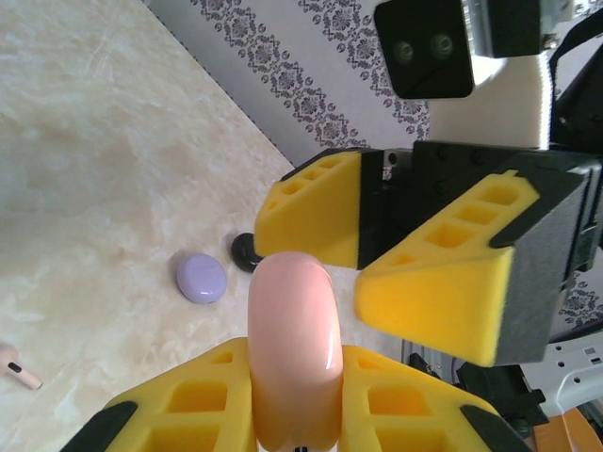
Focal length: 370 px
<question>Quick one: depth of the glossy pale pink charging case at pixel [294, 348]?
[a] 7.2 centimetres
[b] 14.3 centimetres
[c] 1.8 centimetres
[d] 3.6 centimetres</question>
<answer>[a]</answer>
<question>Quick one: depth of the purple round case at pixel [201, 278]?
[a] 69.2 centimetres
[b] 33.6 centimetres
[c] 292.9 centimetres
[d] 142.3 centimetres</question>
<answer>[b]</answer>
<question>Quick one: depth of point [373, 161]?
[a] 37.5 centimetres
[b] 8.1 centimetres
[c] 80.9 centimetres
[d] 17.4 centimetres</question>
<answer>[d]</answer>
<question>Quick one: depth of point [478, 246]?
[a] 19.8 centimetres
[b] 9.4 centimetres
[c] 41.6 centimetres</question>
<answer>[b]</answer>
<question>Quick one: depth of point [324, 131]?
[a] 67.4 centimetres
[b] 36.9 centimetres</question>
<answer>[a]</answer>
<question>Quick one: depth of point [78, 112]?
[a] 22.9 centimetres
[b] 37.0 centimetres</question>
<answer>[b]</answer>
